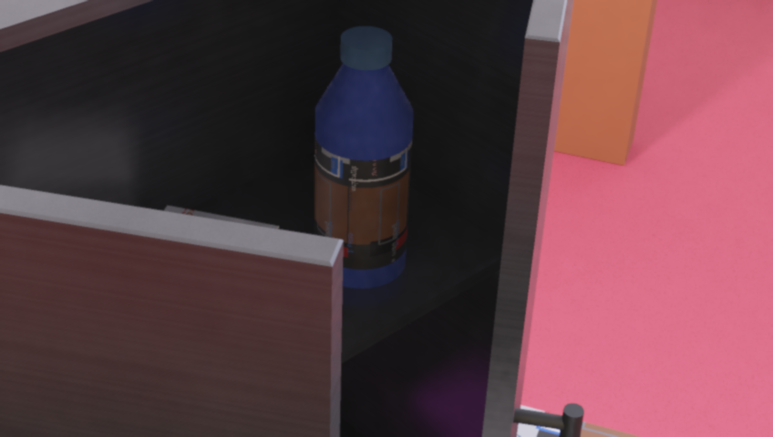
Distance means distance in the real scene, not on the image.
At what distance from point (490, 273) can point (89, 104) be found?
0.279m

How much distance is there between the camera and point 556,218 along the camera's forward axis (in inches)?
95.88

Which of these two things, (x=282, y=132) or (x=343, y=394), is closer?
(x=282, y=132)

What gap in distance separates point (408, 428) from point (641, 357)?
1.148 meters

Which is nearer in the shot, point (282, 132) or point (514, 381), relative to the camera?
point (514, 381)

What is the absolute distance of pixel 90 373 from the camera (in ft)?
1.473

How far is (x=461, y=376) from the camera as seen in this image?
968 millimetres

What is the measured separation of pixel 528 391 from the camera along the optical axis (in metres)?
2.050

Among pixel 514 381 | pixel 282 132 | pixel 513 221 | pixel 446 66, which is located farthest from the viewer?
pixel 282 132

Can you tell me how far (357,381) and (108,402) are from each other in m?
0.634

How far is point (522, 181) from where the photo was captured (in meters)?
0.564

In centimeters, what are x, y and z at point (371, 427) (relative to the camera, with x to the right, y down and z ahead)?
(-1.3, 17.5, 109.4)

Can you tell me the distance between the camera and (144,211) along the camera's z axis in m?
0.417

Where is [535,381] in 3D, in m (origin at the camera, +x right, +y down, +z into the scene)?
(0.236, 0.259, 2.069)

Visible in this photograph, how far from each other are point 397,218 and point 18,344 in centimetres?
38.9

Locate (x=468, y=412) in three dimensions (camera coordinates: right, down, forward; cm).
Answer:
(6.2, 14.6, 98.0)

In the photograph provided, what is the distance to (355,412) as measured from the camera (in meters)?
1.105

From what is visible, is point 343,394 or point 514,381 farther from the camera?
point 343,394

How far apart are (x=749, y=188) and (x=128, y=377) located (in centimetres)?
224.3

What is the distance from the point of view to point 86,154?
809mm

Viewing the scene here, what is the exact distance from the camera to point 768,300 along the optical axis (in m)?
2.258

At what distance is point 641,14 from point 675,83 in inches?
20.02

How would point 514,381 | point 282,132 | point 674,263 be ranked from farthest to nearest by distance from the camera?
point 674,263 > point 282,132 > point 514,381
